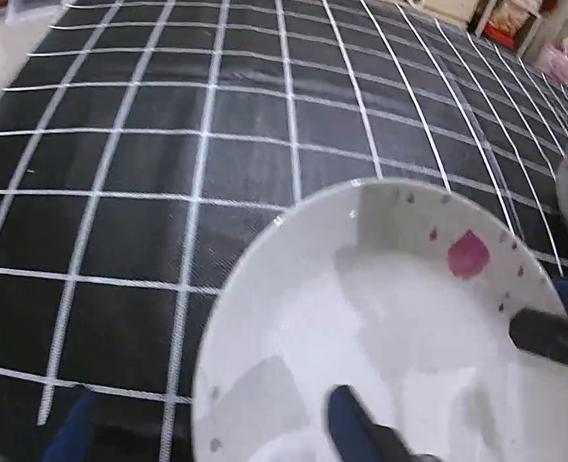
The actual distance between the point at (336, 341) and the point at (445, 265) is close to 7.0 cm.
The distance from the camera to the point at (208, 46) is 25.4 cm.
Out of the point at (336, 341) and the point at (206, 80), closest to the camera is the point at (336, 341).
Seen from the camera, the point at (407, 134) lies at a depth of 24.2 cm.
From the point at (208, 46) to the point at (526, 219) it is 26.0 cm.
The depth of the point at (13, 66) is 83.7 cm.
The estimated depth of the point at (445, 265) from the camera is 17.1 cm.
